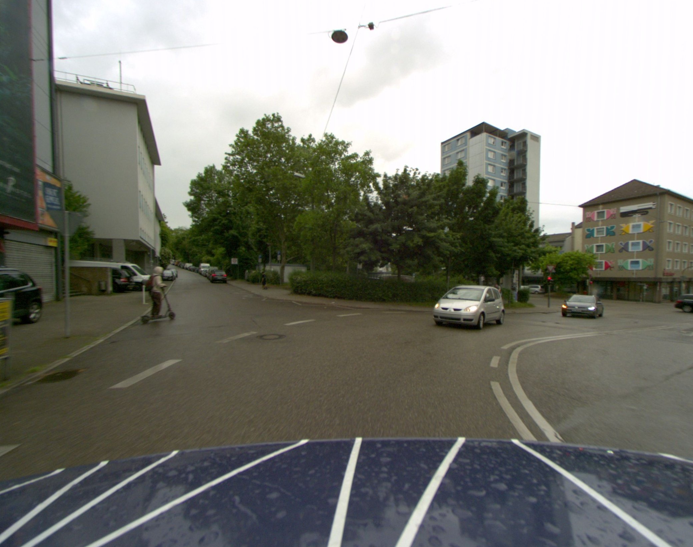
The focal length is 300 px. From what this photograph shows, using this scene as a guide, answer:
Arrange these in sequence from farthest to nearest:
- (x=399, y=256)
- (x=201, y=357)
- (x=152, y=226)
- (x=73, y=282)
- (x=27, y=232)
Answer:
(x=152, y=226)
(x=73, y=282)
(x=399, y=256)
(x=27, y=232)
(x=201, y=357)

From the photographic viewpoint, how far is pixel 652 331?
503 inches

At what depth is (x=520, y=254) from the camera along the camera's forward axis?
22168 mm

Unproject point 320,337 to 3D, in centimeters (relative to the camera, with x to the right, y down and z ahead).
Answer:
(-73, 183, 862)

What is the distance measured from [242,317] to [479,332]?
9.01 meters

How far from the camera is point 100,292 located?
20.2 m

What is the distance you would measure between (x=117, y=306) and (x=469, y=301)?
1662cm

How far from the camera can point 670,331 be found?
518 inches

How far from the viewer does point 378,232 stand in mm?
17124

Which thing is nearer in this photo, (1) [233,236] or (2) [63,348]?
(2) [63,348]

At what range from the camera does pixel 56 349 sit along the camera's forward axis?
733 centimetres

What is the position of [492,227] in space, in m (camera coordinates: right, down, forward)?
(11.49, -3.60, 23.47)

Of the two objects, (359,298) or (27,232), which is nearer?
(27,232)

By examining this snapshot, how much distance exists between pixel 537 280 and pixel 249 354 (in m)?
63.7

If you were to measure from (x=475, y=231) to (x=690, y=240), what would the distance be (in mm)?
52875

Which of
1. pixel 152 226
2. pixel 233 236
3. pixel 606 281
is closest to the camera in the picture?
pixel 152 226

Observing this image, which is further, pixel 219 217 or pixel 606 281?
pixel 606 281

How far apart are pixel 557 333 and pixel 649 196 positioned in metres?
50.9

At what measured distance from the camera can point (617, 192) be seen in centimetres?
4773

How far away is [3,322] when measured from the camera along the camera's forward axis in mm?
4863

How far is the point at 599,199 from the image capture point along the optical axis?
4875 cm

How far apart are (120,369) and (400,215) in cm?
1567

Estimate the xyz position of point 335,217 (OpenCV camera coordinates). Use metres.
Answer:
(-0.66, -3.51, 19.31)
